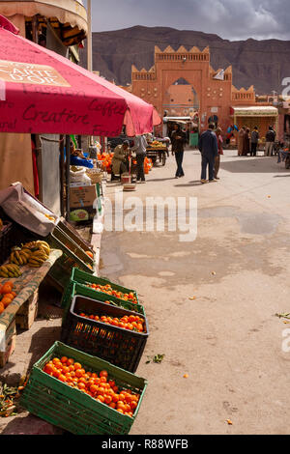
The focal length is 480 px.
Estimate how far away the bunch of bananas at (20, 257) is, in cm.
507.0
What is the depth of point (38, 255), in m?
5.07
